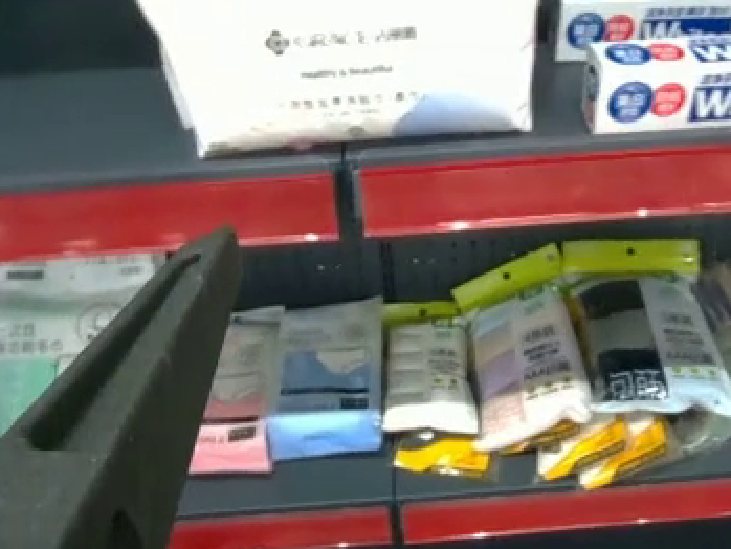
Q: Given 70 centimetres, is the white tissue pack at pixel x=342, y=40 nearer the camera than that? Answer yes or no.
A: yes
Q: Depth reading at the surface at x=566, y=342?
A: approximately 73.5 centimetres
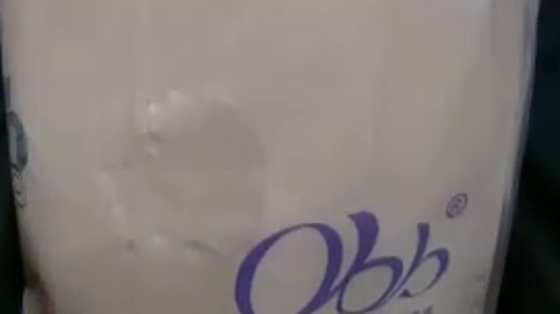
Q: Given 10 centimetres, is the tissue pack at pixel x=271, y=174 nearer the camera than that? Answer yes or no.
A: yes
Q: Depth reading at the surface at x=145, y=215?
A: approximately 7.8 centimetres
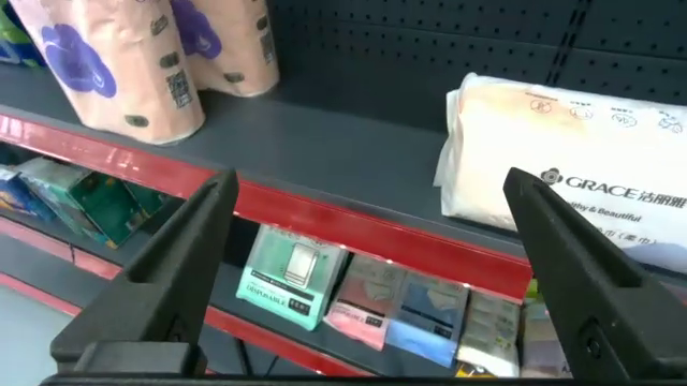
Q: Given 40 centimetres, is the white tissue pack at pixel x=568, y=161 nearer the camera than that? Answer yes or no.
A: yes
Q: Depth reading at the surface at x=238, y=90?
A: approximately 46.3 centimetres
